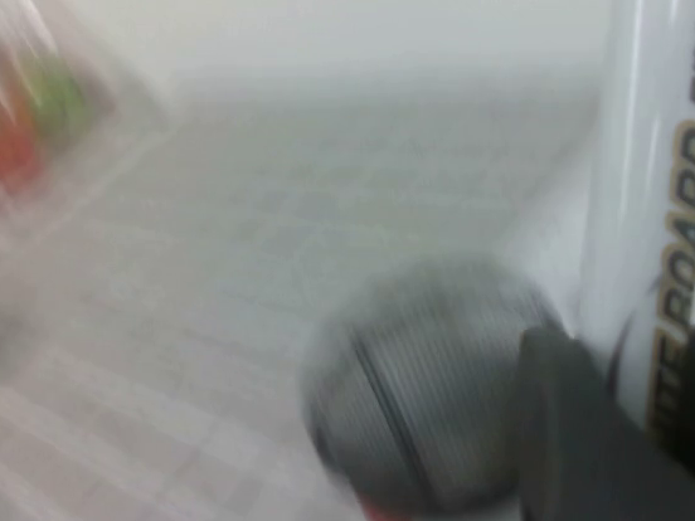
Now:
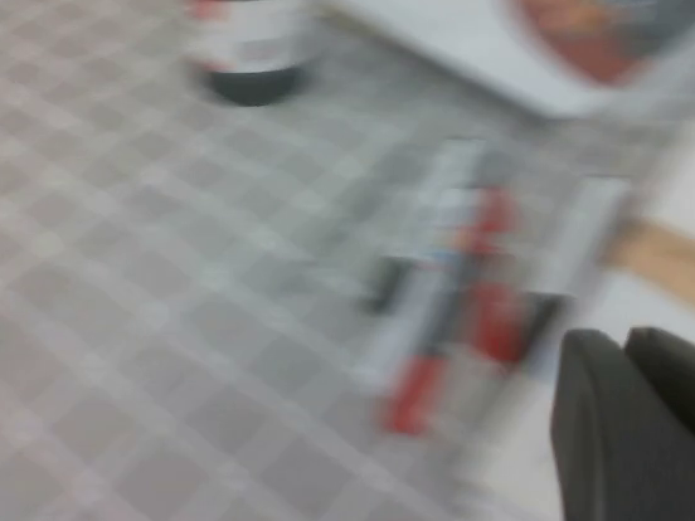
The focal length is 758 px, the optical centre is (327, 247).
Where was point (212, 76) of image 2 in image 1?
out of view
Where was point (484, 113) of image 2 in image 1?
out of view
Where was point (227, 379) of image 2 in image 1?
out of view
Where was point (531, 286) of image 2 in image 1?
out of view
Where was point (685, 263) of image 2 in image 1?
out of view
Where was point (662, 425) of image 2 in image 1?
on the gripper
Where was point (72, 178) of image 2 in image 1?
out of view
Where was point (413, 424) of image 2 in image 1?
out of view
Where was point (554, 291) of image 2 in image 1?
out of view
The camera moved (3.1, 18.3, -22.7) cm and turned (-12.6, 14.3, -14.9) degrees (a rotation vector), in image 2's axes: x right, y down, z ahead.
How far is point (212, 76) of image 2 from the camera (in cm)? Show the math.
Match in image 1: out of view, so can't triangulate
Depth by eye ≈ 52.0 cm
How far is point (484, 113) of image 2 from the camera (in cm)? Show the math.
Match in image 1: out of view, so can't triangulate
Depth by eye ≈ 51.9 cm
